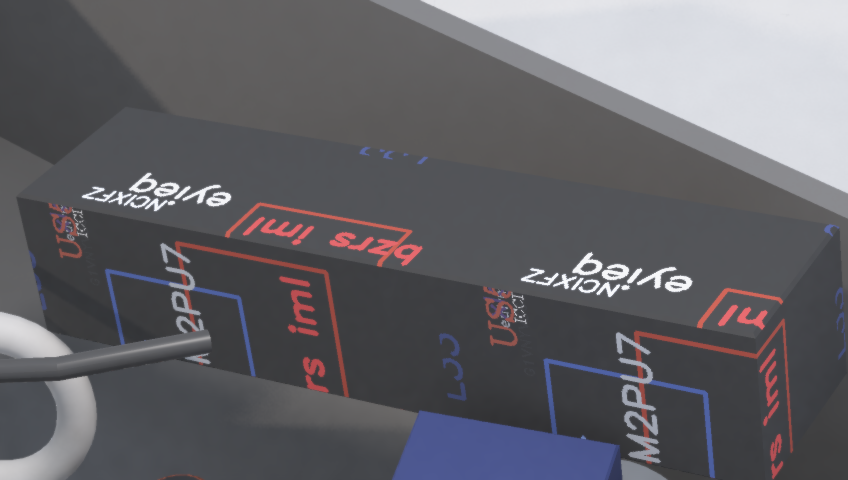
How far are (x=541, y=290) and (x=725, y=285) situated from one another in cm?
3.9

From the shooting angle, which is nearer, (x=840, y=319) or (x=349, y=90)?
(x=840, y=319)

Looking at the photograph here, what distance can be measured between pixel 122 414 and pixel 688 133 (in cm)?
18.8

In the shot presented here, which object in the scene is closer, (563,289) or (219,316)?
(563,289)

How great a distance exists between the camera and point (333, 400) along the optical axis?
737mm

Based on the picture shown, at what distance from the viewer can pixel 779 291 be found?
55.2 centimetres

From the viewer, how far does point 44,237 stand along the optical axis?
0.632 metres

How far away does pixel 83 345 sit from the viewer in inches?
29.59

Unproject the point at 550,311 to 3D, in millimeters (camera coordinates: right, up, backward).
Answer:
(27, -15, -564)

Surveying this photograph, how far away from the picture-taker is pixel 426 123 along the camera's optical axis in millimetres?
694

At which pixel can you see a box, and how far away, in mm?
(448, 287), 575 mm

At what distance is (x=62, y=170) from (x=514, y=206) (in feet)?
0.380

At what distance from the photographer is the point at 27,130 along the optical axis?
81.0 centimetres

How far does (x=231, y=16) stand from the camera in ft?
2.360

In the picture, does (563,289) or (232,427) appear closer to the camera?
(563,289)

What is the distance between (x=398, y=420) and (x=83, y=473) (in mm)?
88

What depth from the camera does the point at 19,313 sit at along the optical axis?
76.1 centimetres

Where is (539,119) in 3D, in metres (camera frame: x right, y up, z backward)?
(0.029, 0.030, -0.666)
